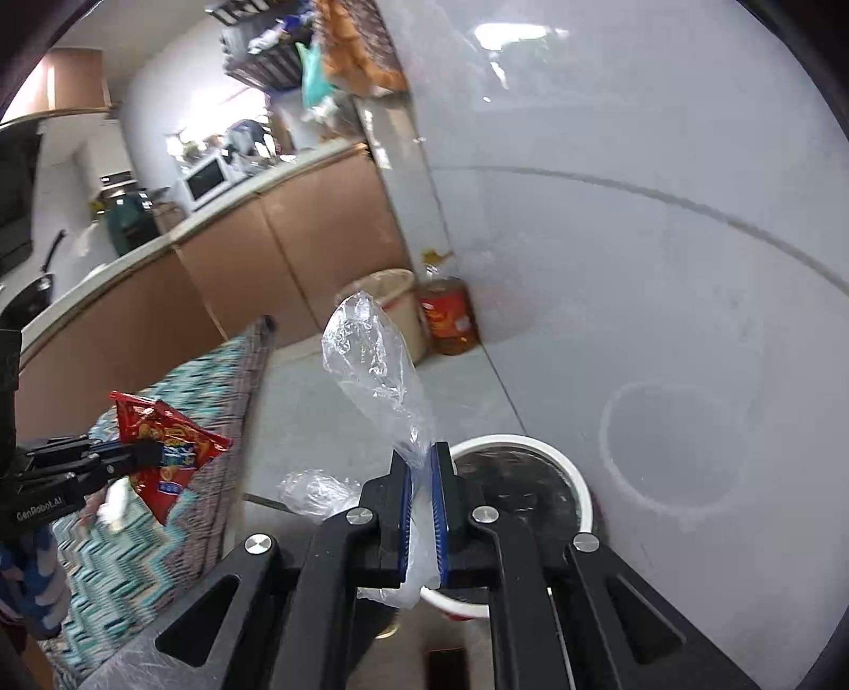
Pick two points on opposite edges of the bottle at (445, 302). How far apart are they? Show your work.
Real size ≈ 35.2 cm
Endpoints: (433, 250), (457, 354)
Apparent size = √((457 - 433)² + (354 - 250)²) = 107 px
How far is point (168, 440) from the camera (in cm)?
15.5
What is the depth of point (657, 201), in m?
0.123
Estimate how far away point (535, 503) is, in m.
0.451
